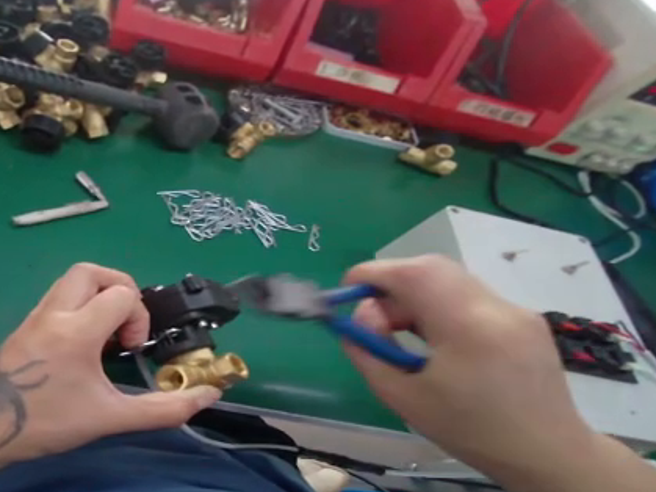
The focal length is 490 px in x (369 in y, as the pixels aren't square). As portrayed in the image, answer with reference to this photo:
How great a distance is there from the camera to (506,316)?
0.222 m

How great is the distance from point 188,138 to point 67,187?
0.394ft

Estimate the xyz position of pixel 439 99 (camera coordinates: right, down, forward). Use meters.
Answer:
(0.091, -0.183, 0.612)

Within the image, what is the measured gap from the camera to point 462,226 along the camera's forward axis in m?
0.417

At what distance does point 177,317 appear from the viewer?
0.235 metres

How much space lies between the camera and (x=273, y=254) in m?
0.410

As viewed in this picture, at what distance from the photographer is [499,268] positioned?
399mm

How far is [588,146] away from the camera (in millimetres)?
719

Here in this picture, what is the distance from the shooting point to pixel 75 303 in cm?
20.3

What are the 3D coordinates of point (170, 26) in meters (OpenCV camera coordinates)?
(-0.135, -0.256, 0.467)

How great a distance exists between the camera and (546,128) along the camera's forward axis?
67.9cm

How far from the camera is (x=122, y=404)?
0.610 ft

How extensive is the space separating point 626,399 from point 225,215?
0.936 feet

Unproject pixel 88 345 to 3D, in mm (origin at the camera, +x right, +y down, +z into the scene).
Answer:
(-93, 53, 187)
